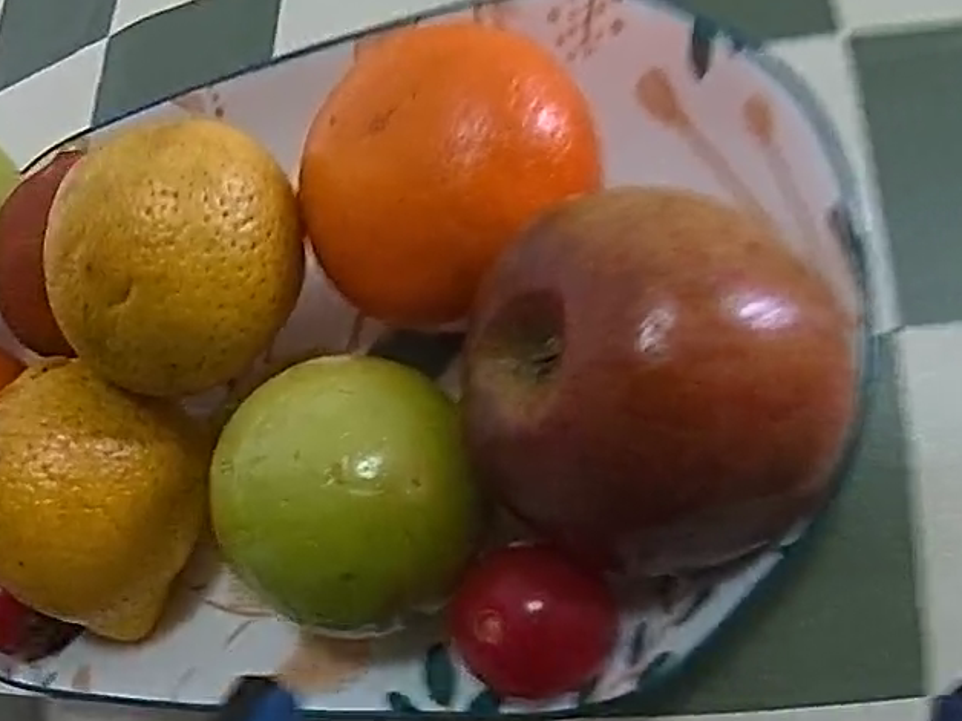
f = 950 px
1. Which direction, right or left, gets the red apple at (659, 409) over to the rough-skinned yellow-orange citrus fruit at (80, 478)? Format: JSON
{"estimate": "left"}
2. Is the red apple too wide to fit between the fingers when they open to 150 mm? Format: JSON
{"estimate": false}
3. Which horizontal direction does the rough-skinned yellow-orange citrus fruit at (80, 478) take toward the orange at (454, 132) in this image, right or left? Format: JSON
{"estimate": "right"}
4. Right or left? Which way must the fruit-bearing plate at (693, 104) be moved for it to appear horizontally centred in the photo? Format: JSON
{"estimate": "left"}
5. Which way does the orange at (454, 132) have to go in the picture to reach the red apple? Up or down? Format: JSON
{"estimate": "down"}
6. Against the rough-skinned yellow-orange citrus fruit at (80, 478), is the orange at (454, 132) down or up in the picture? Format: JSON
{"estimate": "up"}
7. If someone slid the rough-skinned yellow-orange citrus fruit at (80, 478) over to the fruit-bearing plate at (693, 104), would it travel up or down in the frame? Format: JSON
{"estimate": "up"}
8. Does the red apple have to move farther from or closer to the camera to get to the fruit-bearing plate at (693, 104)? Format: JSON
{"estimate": "farther"}
